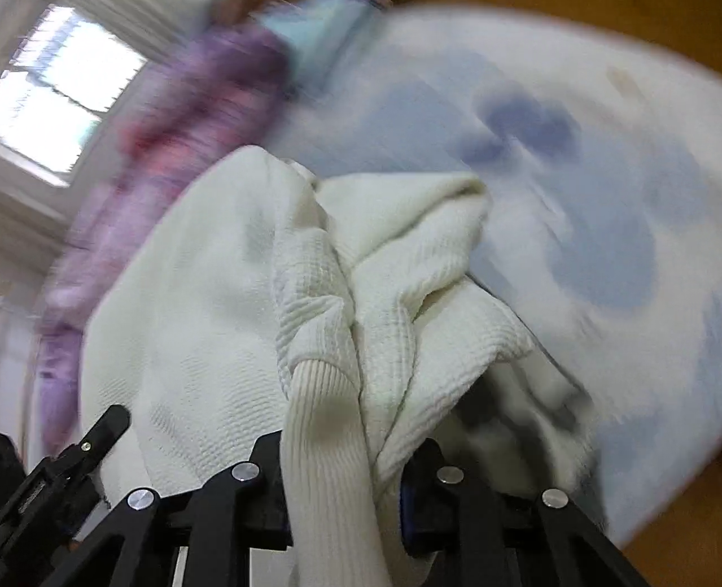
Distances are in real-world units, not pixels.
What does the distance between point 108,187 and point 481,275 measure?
3.245 ft

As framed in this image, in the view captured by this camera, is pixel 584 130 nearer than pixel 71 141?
Yes

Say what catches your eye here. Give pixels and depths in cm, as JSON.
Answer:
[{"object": "patterned bedsheet", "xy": [625, 224], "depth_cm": 24.6}]

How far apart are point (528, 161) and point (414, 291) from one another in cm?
30.9

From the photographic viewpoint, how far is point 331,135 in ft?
1.752

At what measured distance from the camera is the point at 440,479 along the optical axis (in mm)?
74

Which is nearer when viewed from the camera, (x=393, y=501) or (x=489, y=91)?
(x=393, y=501)

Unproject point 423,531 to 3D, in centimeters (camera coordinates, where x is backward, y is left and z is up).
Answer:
(-6.2, -1.4, -5.1)

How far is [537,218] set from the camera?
0.982 ft

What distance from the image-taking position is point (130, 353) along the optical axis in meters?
0.199

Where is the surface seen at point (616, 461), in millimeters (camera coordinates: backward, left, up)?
(-190, -200, -122)

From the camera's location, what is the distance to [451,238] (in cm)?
11.4

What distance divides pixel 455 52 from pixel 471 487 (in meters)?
0.582

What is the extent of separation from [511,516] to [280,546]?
0.054m

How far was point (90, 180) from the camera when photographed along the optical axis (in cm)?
226.3

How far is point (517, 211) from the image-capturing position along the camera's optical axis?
0.313 metres

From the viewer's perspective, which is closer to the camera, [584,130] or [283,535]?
[283,535]

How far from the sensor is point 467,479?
0.243 ft
